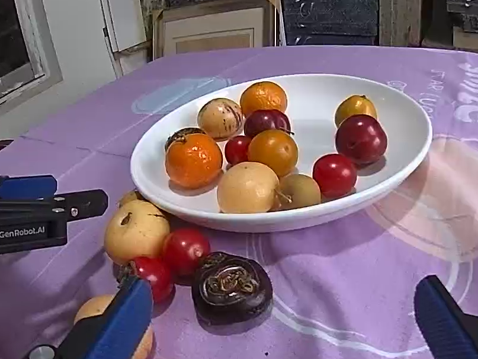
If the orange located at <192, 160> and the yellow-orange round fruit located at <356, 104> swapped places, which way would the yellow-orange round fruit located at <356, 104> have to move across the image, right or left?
left
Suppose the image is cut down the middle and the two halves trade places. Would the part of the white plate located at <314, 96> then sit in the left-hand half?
yes
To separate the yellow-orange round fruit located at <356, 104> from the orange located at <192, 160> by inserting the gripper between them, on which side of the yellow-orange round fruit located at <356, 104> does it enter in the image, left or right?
left
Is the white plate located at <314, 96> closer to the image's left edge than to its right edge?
no
